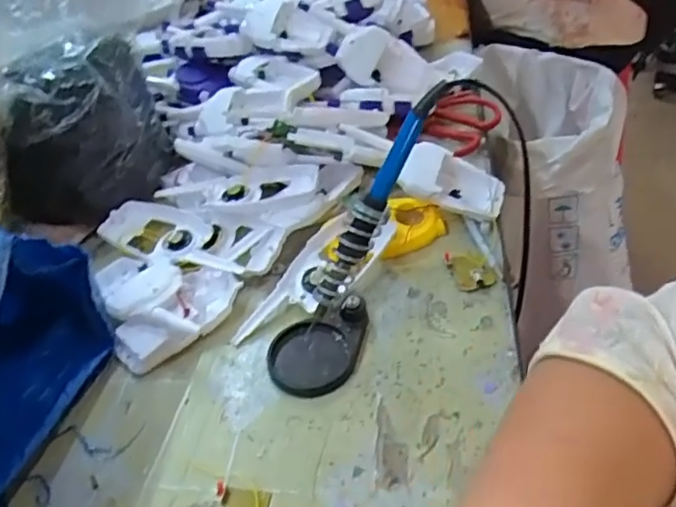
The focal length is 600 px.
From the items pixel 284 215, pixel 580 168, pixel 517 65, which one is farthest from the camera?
pixel 517 65

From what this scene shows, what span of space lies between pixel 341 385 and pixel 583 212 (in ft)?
1.853

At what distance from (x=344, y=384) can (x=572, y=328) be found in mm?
194

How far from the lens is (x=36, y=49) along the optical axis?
564mm

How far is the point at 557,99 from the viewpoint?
103.7cm

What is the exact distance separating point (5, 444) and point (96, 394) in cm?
7.1

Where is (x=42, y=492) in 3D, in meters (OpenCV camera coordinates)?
(-0.199, 0.161, 0.416)

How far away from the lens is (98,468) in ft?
1.391

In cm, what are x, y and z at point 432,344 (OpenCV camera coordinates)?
(7.4, 7.0, 46.5)

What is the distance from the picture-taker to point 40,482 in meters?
0.421

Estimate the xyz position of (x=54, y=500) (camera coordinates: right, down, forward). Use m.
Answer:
(-0.189, 0.165, 0.413)

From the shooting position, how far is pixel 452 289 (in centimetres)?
50.5

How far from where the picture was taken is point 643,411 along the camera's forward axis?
0.262m

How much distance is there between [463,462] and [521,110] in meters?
0.806

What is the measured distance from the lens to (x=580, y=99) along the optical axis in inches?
38.32

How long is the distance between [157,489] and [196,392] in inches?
2.86

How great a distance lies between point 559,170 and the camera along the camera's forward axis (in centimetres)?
77.9

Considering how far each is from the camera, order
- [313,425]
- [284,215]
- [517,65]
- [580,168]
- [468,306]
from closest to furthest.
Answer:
1. [313,425]
2. [468,306]
3. [284,215]
4. [580,168]
5. [517,65]

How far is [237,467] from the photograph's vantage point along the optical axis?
412 millimetres

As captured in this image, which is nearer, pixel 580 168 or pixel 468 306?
pixel 468 306

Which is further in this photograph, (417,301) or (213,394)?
(417,301)

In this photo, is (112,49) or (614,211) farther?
(614,211)

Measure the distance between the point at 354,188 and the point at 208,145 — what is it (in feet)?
0.516
